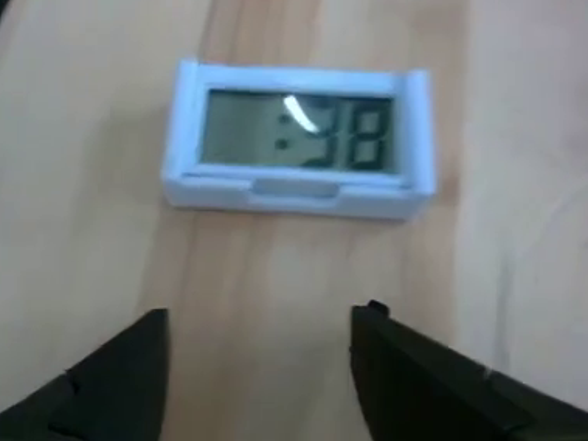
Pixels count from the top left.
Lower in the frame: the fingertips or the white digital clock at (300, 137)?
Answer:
The fingertips are lower in the frame.
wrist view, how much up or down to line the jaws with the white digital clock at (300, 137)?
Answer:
Move 0.038 m up.
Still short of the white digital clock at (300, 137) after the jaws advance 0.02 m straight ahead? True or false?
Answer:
True
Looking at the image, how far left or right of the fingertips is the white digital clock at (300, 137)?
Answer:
It comes to 0.009 m to the right.
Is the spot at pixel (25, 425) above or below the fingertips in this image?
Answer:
The spot at pixel (25, 425) appears below the fingertips in the image.
